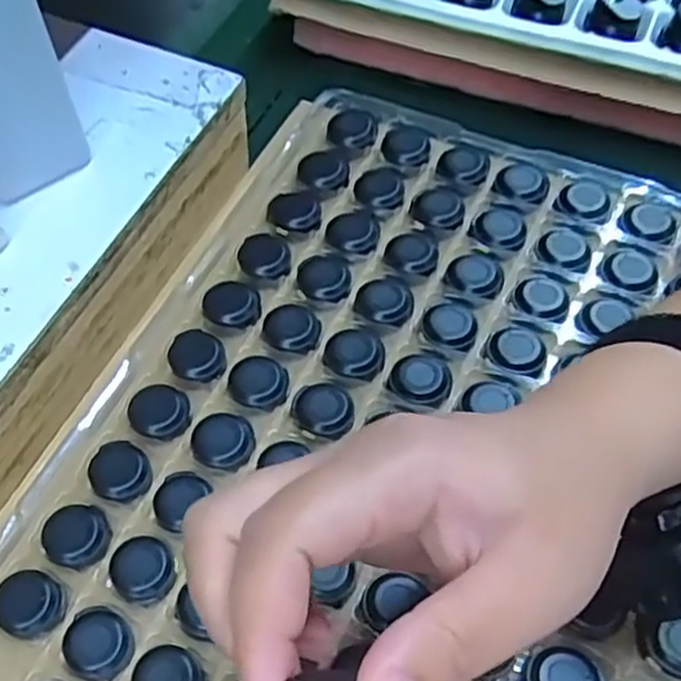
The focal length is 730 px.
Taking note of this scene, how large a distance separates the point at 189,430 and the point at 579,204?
25.5cm

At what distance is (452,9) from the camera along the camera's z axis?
1.636 ft

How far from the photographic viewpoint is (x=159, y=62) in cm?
43.3

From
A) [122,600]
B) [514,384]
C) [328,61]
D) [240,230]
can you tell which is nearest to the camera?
[122,600]

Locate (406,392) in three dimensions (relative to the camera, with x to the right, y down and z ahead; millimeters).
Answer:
(31, 29, 369)

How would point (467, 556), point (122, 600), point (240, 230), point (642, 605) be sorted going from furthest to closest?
1. point (240, 230)
2. point (122, 600)
3. point (642, 605)
4. point (467, 556)

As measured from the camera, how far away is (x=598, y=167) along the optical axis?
0.460m

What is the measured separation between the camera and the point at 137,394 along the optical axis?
0.361 meters

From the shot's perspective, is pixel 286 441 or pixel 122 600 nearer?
pixel 122 600

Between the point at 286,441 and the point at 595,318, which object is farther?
the point at 595,318

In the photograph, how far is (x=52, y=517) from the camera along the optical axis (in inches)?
12.43

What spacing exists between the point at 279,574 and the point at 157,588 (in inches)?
7.03

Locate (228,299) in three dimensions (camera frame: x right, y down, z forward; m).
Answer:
(-0.062, -0.019, 0.397)

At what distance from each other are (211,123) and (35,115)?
9.2 centimetres

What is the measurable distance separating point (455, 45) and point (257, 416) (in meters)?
0.280

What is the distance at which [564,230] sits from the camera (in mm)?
435

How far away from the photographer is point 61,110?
361mm

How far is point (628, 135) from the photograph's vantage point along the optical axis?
0.494m

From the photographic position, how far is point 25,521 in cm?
31.3

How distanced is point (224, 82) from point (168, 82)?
0.099 feet

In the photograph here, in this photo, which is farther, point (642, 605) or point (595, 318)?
point (595, 318)

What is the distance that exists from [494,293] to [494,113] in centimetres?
15.6

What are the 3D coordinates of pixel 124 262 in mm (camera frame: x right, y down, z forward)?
(-111, -36, 372)
